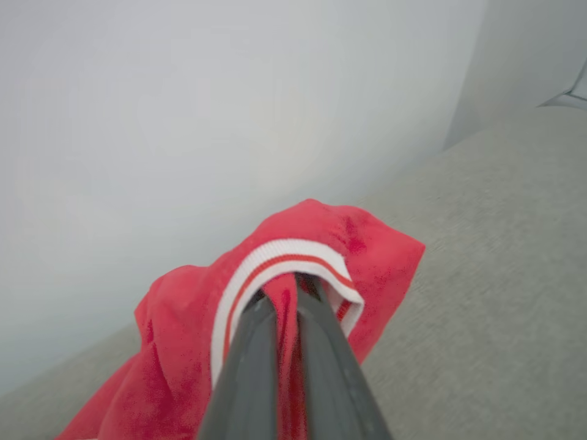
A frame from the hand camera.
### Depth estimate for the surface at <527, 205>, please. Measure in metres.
Around 0.339 metres

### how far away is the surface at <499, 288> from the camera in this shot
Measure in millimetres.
Around 266 millimetres

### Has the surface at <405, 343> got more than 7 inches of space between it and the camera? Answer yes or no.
Yes

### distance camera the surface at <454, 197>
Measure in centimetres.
Around 36.7 centimetres

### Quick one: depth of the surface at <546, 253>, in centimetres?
Around 28.8 centimetres

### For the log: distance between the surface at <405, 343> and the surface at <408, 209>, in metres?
Around 0.168 metres

